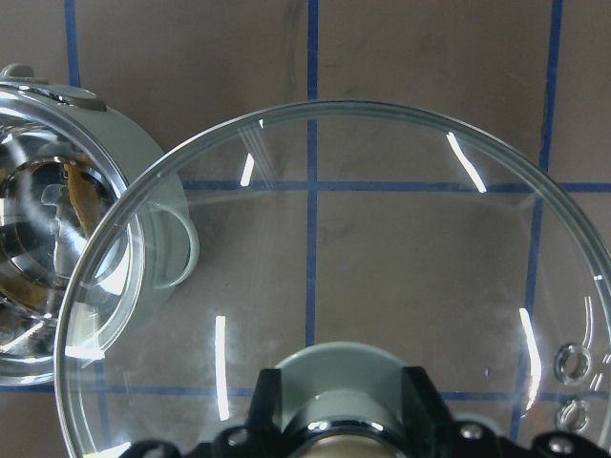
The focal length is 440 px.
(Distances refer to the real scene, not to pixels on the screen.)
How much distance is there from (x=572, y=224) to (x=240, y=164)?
0.305 m

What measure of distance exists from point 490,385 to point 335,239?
0.773 feet

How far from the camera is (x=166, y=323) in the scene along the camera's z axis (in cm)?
39.6

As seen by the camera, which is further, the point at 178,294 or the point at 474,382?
the point at 474,382

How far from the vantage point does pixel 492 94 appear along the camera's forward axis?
1.431ft

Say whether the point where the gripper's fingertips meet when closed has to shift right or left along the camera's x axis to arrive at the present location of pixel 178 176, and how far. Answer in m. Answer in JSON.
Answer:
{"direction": "left", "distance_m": 0.066}

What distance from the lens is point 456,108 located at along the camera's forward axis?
44.0cm

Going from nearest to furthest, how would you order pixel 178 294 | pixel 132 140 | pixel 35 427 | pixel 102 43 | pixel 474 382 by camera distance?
pixel 132 140, pixel 178 294, pixel 102 43, pixel 474 382, pixel 35 427

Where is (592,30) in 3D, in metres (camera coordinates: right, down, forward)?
(0.271, -0.189, 0.423)

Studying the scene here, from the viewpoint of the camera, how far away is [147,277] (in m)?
0.342

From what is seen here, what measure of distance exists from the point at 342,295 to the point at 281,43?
0.264 meters

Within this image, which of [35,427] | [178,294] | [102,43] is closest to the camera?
[178,294]

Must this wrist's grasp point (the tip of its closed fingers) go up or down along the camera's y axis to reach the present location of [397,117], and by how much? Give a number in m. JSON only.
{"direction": "up", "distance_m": 0.103}

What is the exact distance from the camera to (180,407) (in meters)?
0.407

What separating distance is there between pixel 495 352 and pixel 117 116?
0.445m

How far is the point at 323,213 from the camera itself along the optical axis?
45.5 cm

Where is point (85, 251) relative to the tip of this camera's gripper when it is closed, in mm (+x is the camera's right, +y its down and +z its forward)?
(-103, -50, 20)

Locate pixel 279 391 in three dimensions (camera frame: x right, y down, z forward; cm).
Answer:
(-1.0, 5.3, 14.2)

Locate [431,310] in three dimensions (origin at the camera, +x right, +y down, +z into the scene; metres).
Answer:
(0.128, 0.091, 0.472)

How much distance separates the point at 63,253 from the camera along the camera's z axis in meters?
0.434

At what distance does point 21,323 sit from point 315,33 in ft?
1.296

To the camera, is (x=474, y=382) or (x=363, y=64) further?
(x=474, y=382)

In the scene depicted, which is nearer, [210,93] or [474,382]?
[210,93]

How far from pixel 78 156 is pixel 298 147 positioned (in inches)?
8.09

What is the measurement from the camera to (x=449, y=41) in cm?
42.8

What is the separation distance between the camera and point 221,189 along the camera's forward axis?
1.400 ft

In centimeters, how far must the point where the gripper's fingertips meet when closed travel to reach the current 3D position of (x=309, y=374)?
2.2
